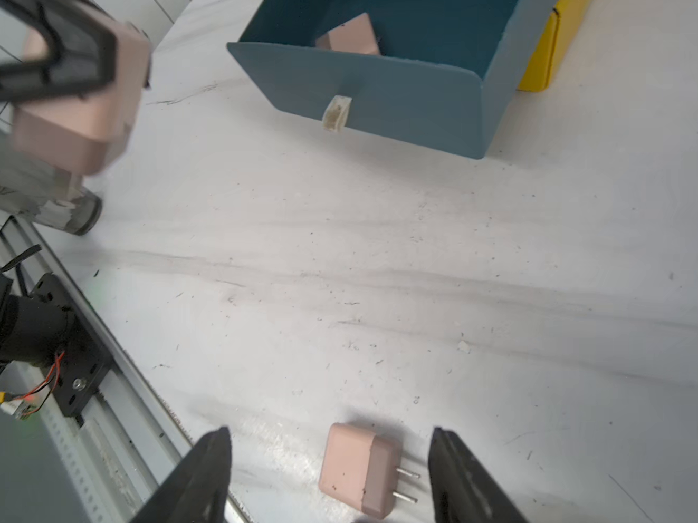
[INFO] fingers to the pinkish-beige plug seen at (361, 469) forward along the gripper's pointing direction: 7.9 cm.
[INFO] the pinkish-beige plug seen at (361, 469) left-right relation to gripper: Right.
